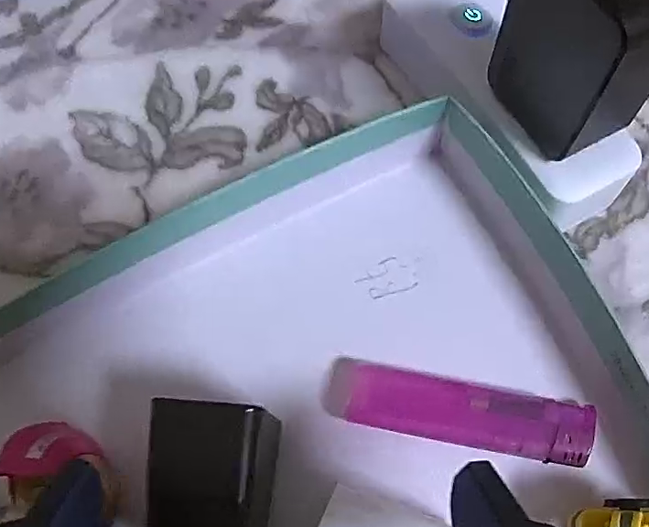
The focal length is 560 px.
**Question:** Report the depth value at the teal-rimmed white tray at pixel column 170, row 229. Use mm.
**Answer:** 177mm.

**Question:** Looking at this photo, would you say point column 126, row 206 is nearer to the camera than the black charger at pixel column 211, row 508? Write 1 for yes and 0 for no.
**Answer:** 0

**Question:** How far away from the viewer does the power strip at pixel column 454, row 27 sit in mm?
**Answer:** 201mm.

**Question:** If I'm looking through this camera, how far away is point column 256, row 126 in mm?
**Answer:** 223mm.

